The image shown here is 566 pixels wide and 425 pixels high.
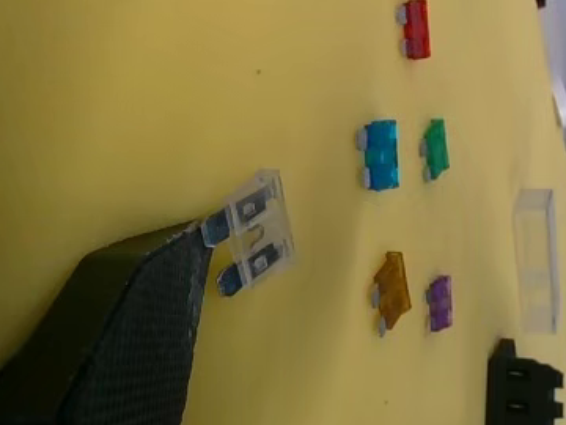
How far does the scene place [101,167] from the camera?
86 mm

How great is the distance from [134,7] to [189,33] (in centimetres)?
1.2

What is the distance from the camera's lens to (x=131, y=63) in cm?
9.1

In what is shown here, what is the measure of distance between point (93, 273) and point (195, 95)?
3.9 cm

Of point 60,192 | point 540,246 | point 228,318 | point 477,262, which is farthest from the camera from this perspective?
point 540,246

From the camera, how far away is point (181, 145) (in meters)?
0.10

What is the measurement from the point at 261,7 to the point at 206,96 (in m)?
0.03

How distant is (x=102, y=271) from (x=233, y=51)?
54 mm

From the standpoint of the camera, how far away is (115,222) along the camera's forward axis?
0.289 ft

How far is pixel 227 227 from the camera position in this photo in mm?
104

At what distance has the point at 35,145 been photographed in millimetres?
78

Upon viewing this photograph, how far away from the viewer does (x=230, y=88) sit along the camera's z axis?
0.11 m

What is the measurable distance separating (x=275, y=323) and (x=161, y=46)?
0.06m

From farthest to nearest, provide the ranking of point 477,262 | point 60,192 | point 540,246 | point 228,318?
point 540,246, point 477,262, point 228,318, point 60,192

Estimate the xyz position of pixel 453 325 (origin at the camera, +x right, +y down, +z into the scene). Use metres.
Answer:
(0.068, 0.045, 0.243)

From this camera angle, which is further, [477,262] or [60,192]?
[477,262]

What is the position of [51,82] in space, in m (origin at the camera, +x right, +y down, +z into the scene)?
(-0.029, -0.016, 0.080)

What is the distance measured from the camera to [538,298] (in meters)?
0.40

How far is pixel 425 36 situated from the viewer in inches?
7.88

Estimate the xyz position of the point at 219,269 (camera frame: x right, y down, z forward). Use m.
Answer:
(-0.011, 0.009, 0.106)

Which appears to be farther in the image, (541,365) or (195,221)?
(541,365)

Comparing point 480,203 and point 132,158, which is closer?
point 132,158

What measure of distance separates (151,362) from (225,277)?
0.104 feet
